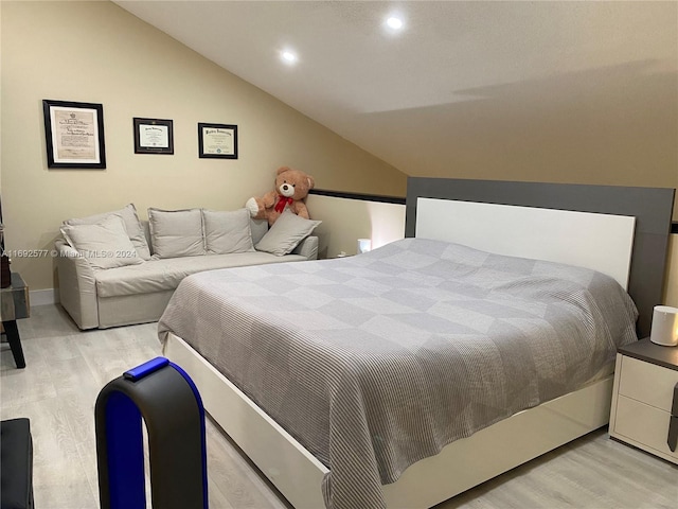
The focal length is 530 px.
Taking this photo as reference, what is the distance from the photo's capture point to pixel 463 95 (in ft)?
12.2

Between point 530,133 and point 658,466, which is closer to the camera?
point 658,466

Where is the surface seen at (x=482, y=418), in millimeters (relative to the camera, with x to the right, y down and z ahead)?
(526, 600, 1927)

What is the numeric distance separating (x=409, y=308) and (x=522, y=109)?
197cm

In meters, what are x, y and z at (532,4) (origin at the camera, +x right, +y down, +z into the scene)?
(0.94, -1.22, 2.57)

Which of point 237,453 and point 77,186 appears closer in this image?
point 237,453

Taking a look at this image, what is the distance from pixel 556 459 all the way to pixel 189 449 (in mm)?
1628

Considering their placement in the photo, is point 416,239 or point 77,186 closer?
point 416,239

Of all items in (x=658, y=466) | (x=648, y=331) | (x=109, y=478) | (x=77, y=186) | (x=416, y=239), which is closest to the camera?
(x=109, y=478)

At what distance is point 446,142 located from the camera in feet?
15.1

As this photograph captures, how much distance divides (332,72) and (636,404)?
3.13 m

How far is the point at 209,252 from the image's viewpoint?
478 cm

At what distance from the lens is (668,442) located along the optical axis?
7.20 feet

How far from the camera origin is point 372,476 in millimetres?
1576

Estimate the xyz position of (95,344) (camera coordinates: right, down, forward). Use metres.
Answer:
(-1.63, 0.60, 3.53)

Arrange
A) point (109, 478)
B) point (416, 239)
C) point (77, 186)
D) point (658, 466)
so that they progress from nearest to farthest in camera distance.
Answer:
point (109, 478)
point (658, 466)
point (416, 239)
point (77, 186)

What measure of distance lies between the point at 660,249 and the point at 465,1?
159 centimetres

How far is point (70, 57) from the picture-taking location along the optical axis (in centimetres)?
429

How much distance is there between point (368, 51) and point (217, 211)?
7.15ft

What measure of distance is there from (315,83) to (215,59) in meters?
1.07

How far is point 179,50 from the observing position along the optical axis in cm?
480

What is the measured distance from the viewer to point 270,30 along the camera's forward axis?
3867 mm

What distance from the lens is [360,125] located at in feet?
16.9
